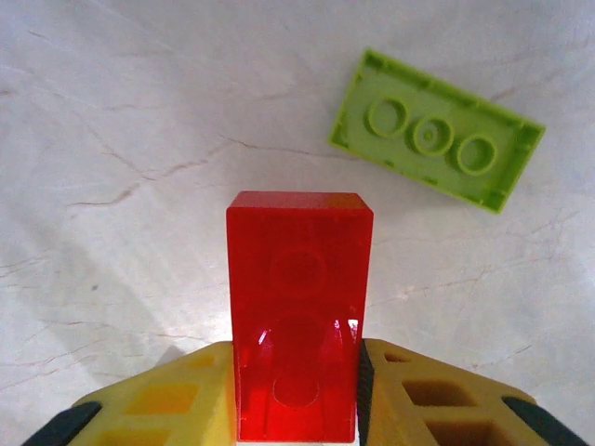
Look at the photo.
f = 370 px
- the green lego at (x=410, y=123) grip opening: 3.1 cm
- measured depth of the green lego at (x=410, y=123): 12.3 cm
